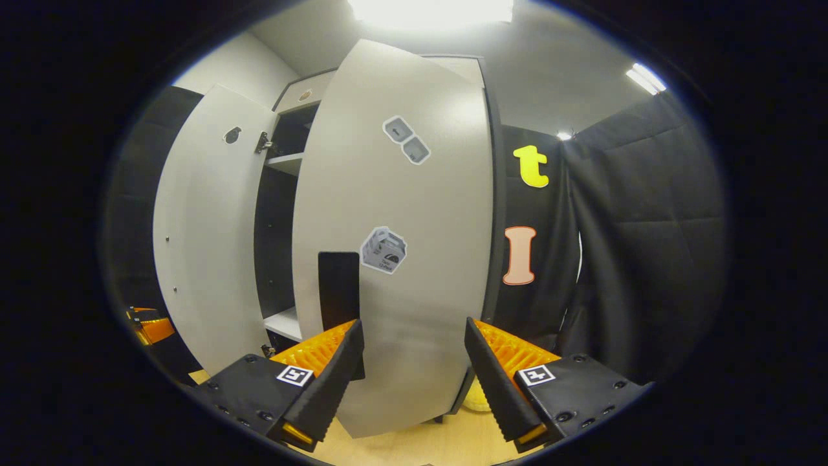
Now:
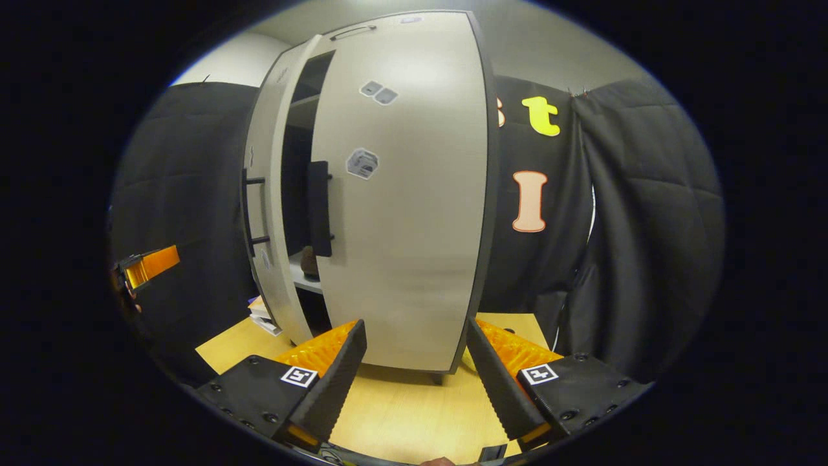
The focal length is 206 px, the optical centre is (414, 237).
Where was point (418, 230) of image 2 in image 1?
[431, 312]
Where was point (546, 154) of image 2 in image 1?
[535, 206]
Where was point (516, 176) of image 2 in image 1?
[507, 232]
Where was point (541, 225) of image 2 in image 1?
[530, 277]
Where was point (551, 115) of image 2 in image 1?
[540, 164]
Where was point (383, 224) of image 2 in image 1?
[397, 306]
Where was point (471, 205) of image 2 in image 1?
[481, 287]
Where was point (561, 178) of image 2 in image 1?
[549, 229]
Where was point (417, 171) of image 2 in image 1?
[433, 256]
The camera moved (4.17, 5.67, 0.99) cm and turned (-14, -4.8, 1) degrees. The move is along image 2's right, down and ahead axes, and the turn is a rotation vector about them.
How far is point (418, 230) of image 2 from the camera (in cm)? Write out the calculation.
Match in image 1: (431, 312)
Lens distortion: too large to triangulate
Depth by eye ≈ 26.8 cm
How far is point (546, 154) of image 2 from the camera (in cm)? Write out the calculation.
Match in image 1: (535, 206)
Lens distortion: too large to triangulate
Depth by eye ≈ 77.6 cm
